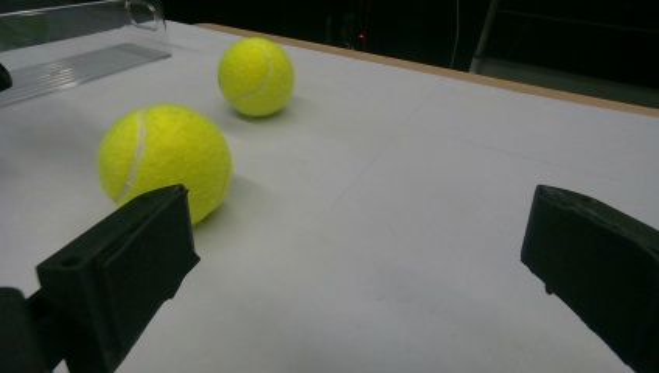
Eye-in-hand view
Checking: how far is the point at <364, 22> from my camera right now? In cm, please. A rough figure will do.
roughly 180 centimetres
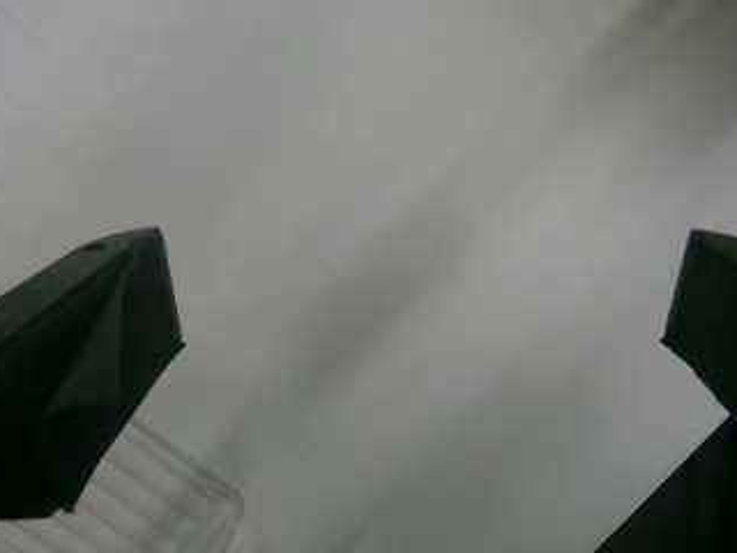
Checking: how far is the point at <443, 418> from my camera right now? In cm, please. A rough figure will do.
roughly 19 centimetres
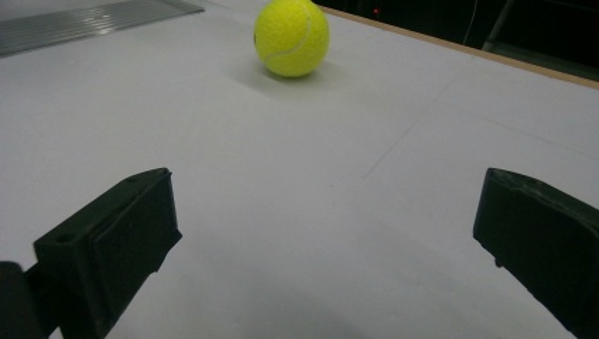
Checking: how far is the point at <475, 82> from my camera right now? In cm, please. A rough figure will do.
roughly 31 centimetres
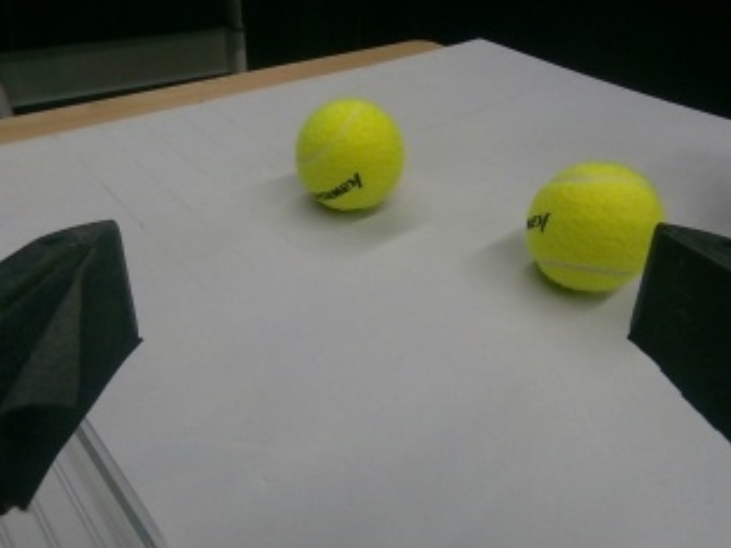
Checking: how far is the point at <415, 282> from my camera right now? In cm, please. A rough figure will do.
roughly 28 centimetres
